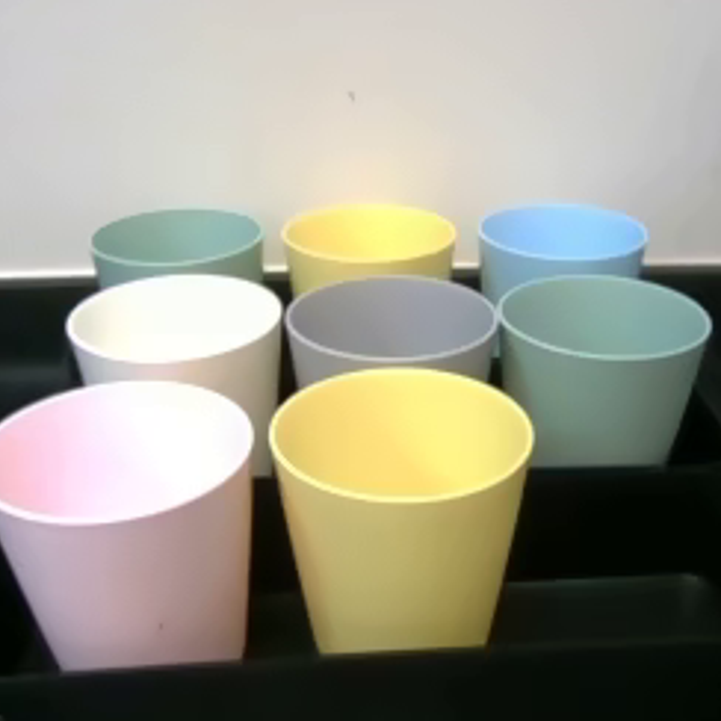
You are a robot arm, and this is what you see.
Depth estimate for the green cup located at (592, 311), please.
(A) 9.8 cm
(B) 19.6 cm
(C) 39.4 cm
(C)
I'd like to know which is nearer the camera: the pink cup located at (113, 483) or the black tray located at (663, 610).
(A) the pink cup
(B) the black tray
(A)
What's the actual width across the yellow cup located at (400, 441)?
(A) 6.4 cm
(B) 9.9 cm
(A)
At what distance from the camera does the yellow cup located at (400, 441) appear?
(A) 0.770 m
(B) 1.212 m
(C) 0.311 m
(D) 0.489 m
(C)
